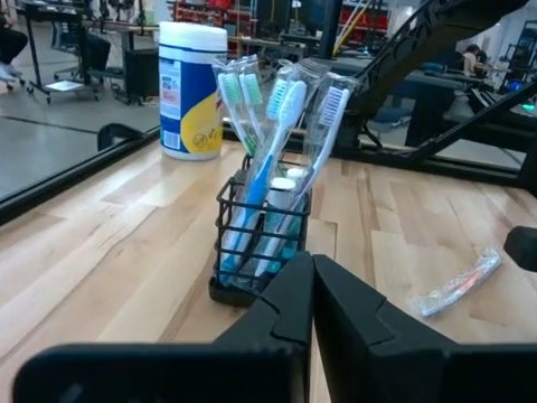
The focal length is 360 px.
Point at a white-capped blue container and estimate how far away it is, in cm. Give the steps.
Position in the image: (191, 43)
Edge pixels: (192, 24), (192, 159)
Size in the image = 159 - 24 = 135 px
Physical size ~ 23.1 cm
Depth = focal length * physical size / size in the image = 360 * 23.1 / 135 = 61.6 cm
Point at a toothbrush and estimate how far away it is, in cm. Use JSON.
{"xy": [286, 102], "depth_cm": 28.0}
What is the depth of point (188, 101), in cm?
63.5
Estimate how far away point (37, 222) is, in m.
0.446
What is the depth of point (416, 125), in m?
1.207
